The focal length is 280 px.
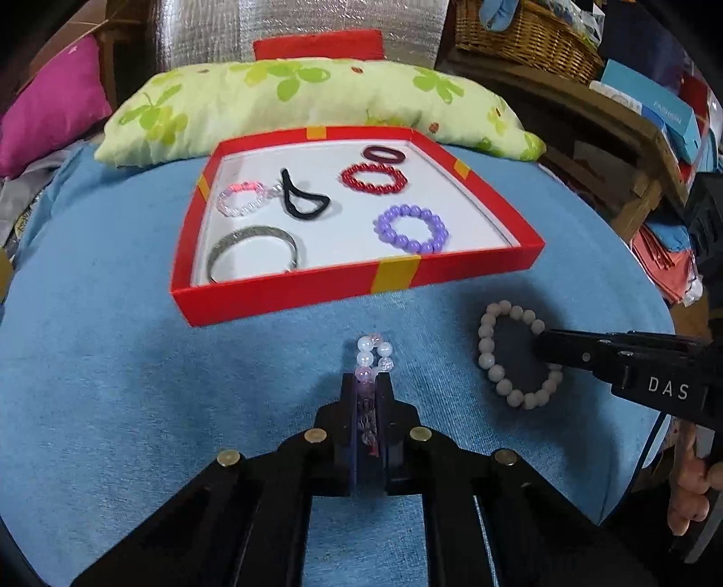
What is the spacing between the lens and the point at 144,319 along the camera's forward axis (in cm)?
14.1

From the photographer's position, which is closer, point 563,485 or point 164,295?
point 563,485

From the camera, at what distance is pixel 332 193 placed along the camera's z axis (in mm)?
233

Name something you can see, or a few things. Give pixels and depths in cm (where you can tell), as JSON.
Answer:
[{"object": "blue cloth", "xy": [135, 360], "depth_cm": 12.3}, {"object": "green flowered pillow", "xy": [293, 98], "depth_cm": 28.3}, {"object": "purple bracelet", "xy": [412, 228]}, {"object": "red box lid", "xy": [316, 289], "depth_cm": 14.9}, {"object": "magenta cushion", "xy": [50, 118]}, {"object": "wicker basket", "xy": [533, 35]}]

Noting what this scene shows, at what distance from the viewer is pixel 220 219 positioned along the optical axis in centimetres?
20.1

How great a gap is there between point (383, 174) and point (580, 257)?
24.7cm

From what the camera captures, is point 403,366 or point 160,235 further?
point 160,235

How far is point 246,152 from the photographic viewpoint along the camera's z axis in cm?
28.8

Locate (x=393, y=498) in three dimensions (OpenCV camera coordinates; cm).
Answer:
(1.5, 8.5, 10.4)

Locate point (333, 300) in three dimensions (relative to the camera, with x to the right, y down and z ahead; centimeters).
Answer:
(-1.6, -0.6, 16.2)

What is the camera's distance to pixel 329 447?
2.93 inches

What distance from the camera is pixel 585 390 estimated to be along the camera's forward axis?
0.142 metres

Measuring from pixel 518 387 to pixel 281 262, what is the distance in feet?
0.550

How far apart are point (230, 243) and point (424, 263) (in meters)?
0.136

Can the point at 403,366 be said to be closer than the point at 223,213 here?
Yes

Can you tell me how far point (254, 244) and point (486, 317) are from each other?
16.5cm

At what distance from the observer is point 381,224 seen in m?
0.201

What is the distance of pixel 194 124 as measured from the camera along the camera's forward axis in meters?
0.255
